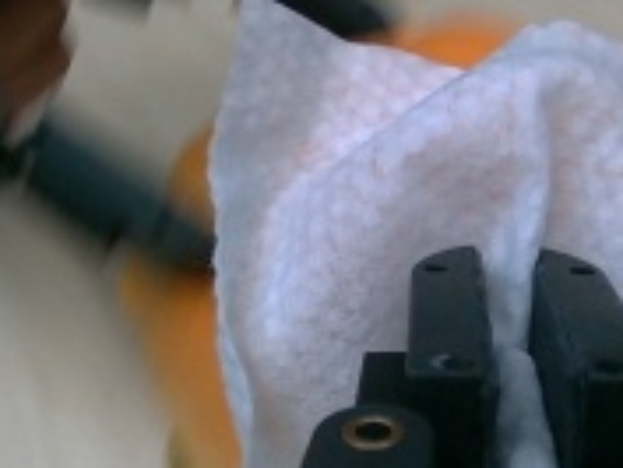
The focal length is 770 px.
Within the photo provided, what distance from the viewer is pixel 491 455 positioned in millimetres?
77

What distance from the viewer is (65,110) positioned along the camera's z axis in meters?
0.331

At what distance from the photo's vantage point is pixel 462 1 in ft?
1.119

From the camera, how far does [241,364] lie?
12.2 centimetres

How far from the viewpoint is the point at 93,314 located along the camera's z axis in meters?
0.253

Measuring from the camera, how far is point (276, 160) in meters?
0.144

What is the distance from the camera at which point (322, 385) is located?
11.5 centimetres

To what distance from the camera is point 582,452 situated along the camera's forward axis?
71 mm

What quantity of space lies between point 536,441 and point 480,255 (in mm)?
35

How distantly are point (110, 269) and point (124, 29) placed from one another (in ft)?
0.478

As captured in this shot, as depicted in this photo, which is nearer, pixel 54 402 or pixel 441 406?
pixel 441 406

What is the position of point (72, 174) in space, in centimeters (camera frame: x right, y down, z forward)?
(-4.3, -1.1, 14.7)

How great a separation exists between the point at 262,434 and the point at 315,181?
0.042 meters

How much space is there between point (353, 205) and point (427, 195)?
0.011m

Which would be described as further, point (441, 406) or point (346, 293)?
point (346, 293)

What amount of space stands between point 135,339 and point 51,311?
0.108 ft

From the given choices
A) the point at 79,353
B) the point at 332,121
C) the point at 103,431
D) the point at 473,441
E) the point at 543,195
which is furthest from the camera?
the point at 79,353

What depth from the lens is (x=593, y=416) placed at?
0.070m

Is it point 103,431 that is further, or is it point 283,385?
point 103,431

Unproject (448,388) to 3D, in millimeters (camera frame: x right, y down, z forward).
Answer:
(13, 15, 72)

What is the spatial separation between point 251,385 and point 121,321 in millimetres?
139

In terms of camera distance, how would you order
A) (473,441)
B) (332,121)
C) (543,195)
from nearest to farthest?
(473,441), (543,195), (332,121)

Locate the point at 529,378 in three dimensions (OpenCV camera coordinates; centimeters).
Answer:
(2.6, 1.7, 9.0)
